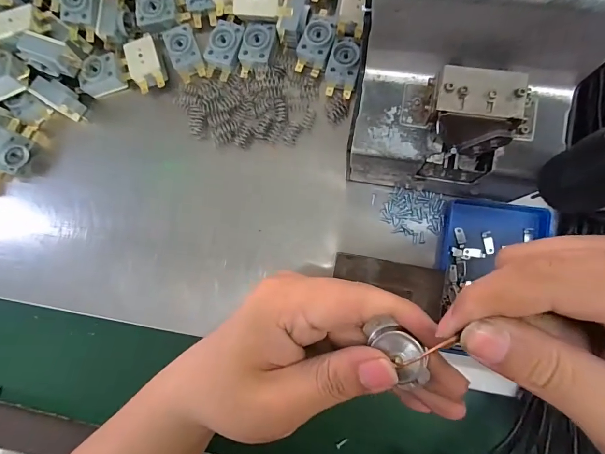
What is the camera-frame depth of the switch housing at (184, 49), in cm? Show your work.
Edges: (171, 28), (189, 81)
Real size across the line of sight ≈ 4.9 cm
Size in the image = √((189 - 171)² + (81 - 28)²) = 56 px
Focal length ≈ 350 px
Depth = focal length × real size / size in the image = 350 × 4.9 / 56 = 30.6 cm
